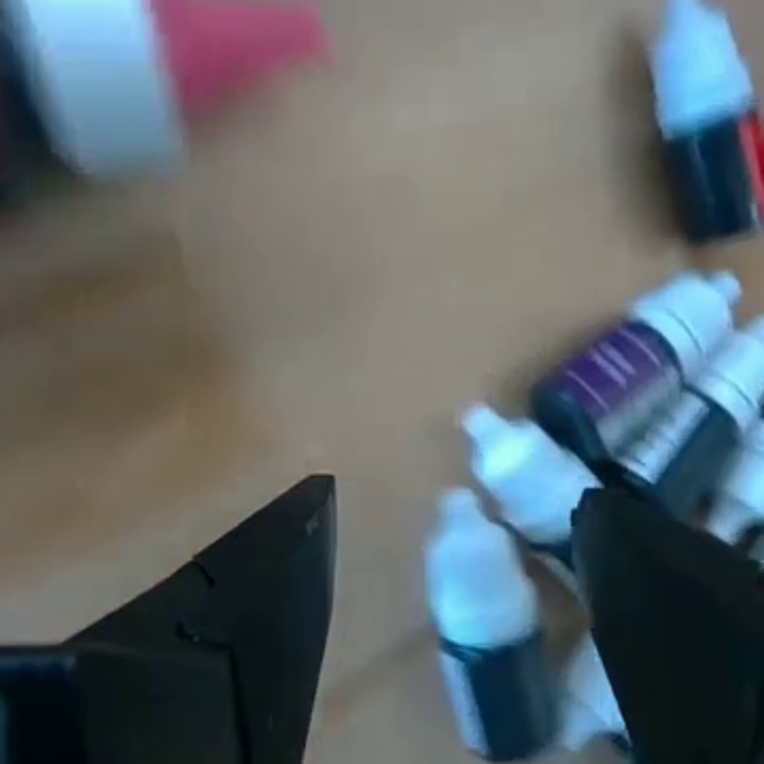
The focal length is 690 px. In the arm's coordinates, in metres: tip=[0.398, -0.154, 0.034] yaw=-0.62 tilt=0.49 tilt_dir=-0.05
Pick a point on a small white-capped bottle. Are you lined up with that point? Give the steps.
Small white-capped bottle: at (482, 593)
Going straight down, the gripper lands at: (408, 483)
Gap right in the image ≈ 0.008 m
Gap up in the image ≈ -0.018 m
Image right, in the arm's axes = (cos(yaw), sin(yaw)) = (cos(-0.62), sin(-0.62)) = (0.814, -0.581)
Image up, in the arm's axes = (-sin(yaw), cos(yaw)) = (0.581, 0.814)
Move = gap right × image right + gap up × image up = 0.008 × (0.814, -0.581) + (-0.018) × (0.581, 0.814) = (-0.004, -0.019) m
New position = tip + move = (0.398, -0.154) + (-0.004, -0.019) = (0.394, -0.173) m
Length of the move = √((-0.004)² + (-0.019)²) = 0.019 m
Lined up (within 0.02 m)? 0.019 < 0.02, so yes
